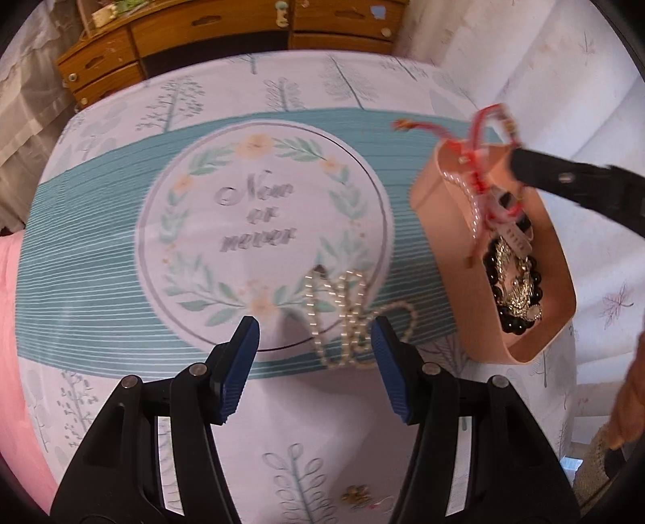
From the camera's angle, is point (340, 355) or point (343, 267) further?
point (343, 267)

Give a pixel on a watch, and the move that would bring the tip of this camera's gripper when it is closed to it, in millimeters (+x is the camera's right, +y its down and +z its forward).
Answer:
(512, 278), offset (182, -11, 45)

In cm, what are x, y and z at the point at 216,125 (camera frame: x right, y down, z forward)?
(-9.8, -12.6, 20.7)

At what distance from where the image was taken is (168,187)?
0.18 metres

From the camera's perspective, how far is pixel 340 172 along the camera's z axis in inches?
7.76

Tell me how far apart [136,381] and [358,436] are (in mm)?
137

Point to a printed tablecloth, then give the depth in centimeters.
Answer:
(121,226), 16.3 centimeters

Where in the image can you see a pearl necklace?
(343, 319)

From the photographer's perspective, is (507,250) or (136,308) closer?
(136,308)

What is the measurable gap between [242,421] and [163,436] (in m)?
0.07

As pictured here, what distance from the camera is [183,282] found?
155 mm

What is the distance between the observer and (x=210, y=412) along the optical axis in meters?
0.06

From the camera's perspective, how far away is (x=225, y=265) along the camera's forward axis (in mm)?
162

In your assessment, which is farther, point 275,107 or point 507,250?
point 275,107

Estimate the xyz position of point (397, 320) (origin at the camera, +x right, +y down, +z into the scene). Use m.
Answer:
(0.056, 0.046, 0.160)

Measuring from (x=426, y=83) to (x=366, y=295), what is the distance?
33.1 centimetres

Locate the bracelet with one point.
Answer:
[477, 177]

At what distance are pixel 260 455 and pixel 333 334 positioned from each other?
10.0cm

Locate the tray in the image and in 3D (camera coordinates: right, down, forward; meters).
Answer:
(427,186), at (0.082, -0.049, 0.164)

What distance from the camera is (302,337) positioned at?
0.15 meters

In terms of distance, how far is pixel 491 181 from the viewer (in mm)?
217

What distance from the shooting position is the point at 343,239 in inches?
6.94
